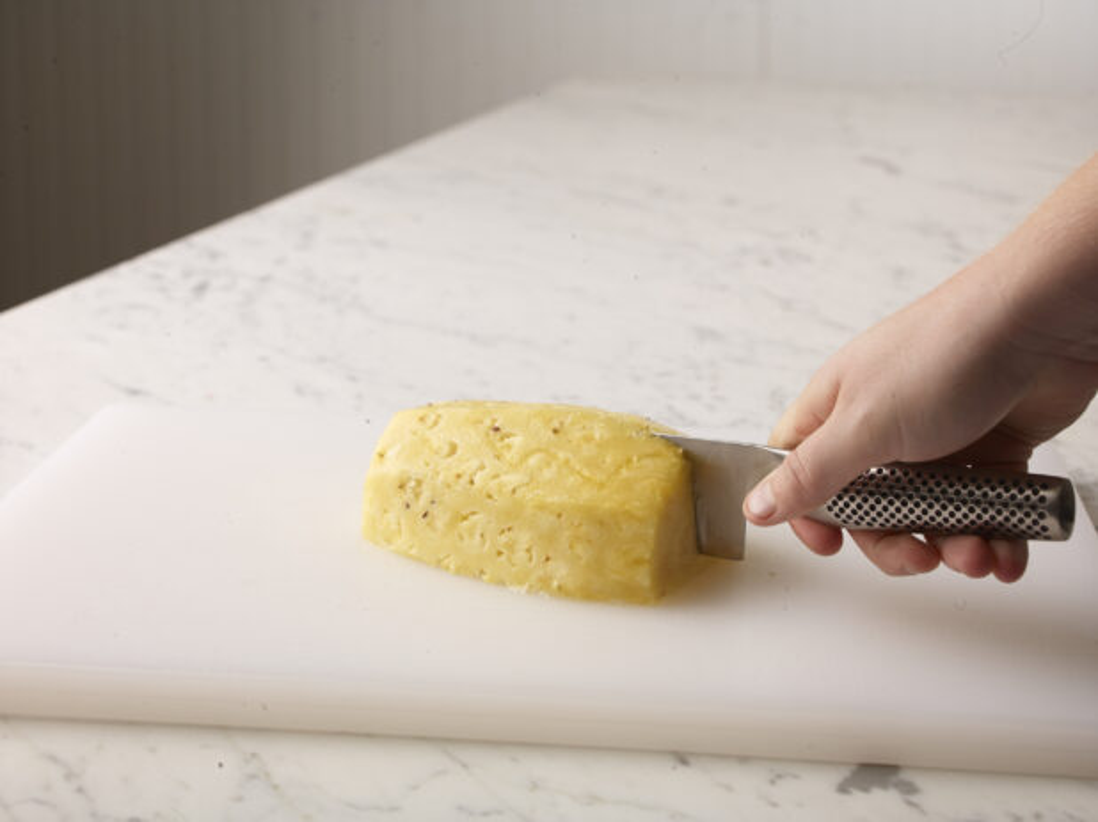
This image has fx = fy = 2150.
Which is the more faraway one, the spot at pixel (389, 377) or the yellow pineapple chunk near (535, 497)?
spot at pixel (389, 377)
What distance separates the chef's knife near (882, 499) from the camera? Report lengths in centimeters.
85.2
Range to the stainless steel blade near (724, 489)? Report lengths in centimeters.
88.2
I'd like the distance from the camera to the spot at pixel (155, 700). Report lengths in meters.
0.798
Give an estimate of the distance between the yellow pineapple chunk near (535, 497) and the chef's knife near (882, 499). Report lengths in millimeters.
138
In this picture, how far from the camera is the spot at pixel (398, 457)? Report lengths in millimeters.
899
